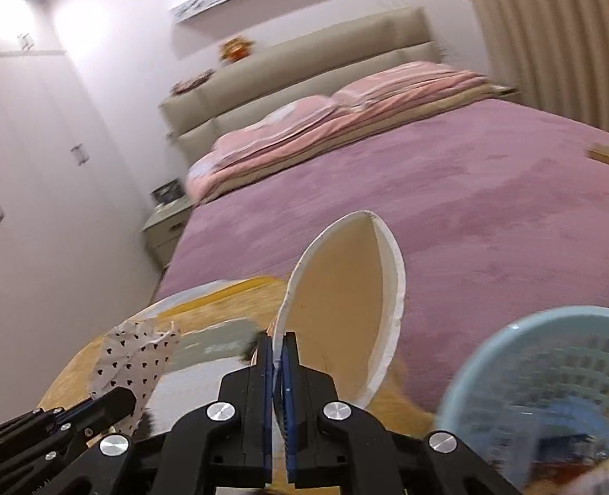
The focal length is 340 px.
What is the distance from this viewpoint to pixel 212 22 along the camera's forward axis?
1.887m

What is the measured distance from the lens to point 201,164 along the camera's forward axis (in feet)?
5.831

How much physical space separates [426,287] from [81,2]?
9.416 feet

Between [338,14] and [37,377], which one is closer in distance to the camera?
[37,377]

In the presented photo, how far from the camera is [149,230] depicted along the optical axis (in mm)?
2174

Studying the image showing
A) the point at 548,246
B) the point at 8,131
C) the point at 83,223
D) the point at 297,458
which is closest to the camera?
the point at 297,458

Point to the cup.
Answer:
[350,313]

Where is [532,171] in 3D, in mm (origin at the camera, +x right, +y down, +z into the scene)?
(655, -222, 800)

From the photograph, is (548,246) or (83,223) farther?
(83,223)

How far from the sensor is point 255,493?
0.720 ft

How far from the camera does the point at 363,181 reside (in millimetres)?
1141

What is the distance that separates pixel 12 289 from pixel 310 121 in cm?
156.1

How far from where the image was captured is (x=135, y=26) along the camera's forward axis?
181.2cm

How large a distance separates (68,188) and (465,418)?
79.79 inches

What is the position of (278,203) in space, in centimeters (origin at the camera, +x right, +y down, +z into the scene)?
(-9.6, -16.2, 125.8)

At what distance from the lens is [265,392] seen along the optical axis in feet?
0.284

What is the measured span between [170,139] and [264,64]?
0.876 m

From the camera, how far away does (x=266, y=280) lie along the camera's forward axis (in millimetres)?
464
